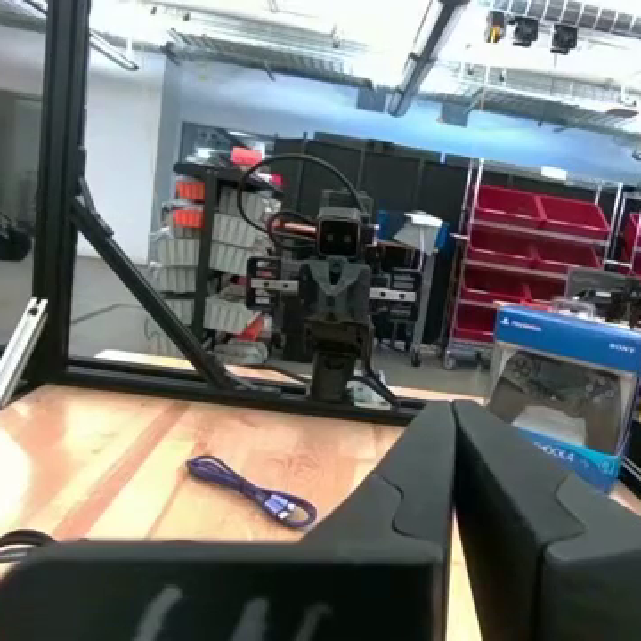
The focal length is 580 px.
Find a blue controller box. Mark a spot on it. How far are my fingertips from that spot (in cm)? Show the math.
Where the fingertips would meet: at (447, 420), depth ≈ 10.9 cm
Blue controller box: at (570, 362), depth ≈ 64.1 cm
Forward = object depth − fingertip depth = 64.1 − 10.9 = 53.2 cm
Right of the fingertips ≈ 18.8 cm
Down from the fingertips ≈ 2.6 cm
Straight-line distance = √(forward² + right² + down²) = √(53.2² + 18.8² + 2.6²) = 56.5 cm
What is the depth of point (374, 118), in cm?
493.3
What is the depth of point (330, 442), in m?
0.666
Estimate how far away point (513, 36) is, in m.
4.001
